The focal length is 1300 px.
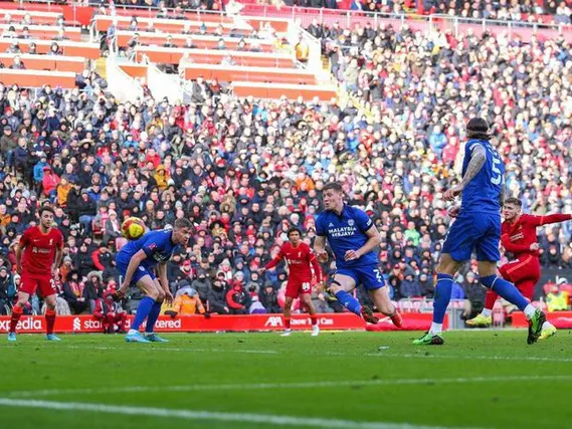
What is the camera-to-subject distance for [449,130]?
40.9 m

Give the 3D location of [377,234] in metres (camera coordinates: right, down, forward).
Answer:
(1.24, 0.27, 17.57)

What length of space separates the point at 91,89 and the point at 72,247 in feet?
32.6

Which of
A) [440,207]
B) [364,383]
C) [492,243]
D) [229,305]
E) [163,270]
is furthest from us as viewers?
[440,207]

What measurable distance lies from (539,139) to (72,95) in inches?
609

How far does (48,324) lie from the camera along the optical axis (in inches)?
832

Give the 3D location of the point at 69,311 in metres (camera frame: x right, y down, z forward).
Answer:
(-4.67, 2.11, 28.11)

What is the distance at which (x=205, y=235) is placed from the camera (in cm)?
3086

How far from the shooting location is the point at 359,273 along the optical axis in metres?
18.0

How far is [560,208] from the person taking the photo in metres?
38.3

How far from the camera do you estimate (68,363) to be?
11.9 metres

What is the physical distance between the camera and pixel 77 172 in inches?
1223

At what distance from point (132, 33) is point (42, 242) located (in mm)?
23713

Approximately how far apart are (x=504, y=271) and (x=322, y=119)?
65.7 ft

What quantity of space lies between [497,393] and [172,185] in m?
23.4

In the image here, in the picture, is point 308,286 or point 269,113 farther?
point 269,113

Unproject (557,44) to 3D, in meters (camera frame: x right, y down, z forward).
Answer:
(10.14, -6.35, 48.54)

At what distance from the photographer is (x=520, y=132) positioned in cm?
4196

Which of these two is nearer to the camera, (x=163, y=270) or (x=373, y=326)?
(x=163, y=270)

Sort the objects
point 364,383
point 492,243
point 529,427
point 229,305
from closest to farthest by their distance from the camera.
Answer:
point 529,427
point 364,383
point 492,243
point 229,305

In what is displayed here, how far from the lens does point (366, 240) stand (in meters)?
17.9

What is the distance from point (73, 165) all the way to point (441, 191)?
37.6 feet

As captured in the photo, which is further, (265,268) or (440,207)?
(440,207)
